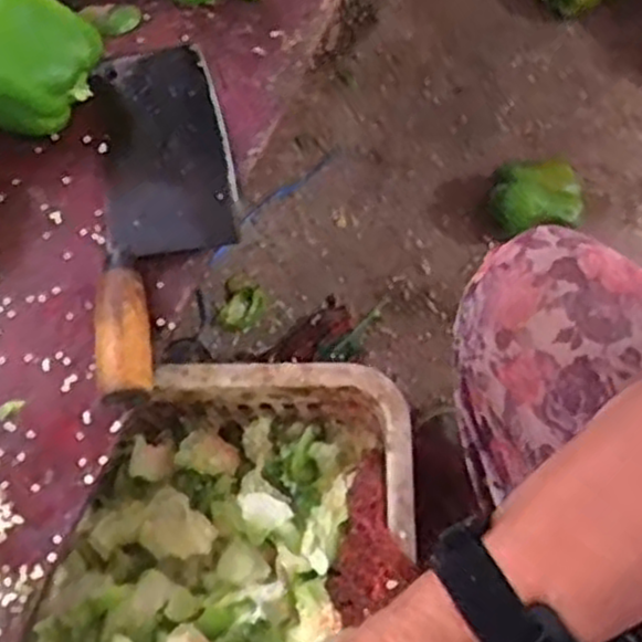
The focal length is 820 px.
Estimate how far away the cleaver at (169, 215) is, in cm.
55.9
